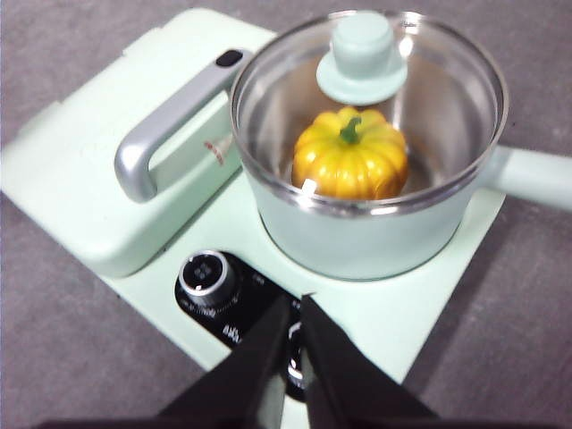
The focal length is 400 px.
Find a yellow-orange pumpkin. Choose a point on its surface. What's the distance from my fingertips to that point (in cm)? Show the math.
Where the fingertips would meet: at (296, 310), depth ≈ 12.3 cm
Yellow-orange pumpkin: at (350, 155), depth ≈ 26.4 cm
Ahead = object depth − fingertip depth = 26.4 − 12.3 = 14.1 cm
Right of the fingertips ≈ 3.7 cm
Down from the fingertips ≈ -6.8 cm
Total distance = √(ahead² + right² + down²) = √(14.1² + 3.7² + (-6.8)²) = 16.1 cm
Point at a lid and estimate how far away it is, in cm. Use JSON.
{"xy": [362, 67], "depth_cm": 20.5}
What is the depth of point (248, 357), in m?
0.085
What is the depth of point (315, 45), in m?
0.276
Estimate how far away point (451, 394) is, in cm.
27.6
